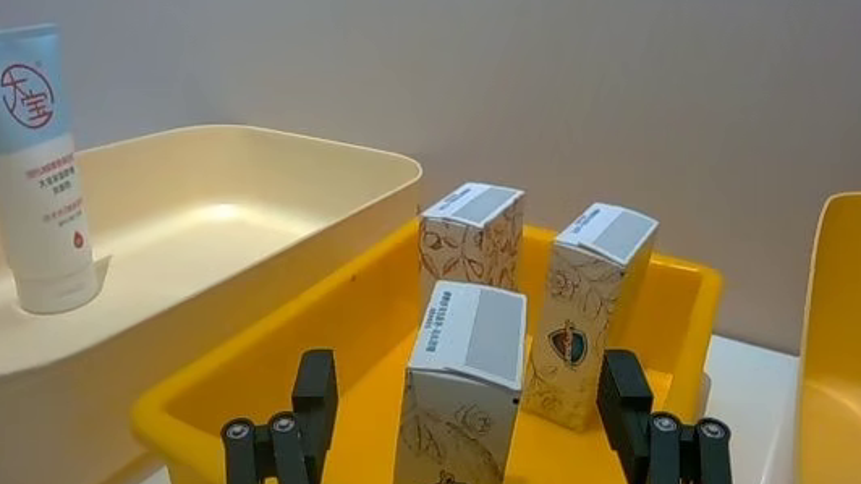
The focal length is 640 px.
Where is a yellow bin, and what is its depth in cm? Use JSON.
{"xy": [360, 314], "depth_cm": 34.0}
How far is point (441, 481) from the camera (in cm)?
20.5
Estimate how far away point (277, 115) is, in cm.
55.5
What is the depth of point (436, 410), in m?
0.194
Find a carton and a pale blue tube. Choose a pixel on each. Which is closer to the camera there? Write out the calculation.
Carton: at (601, 254), depth ≈ 27.9 cm
Pale blue tube: at (8, 68), depth ≈ 36.3 cm
Compare the depths: 27.9 < 36.3
Closer to the camera: carton
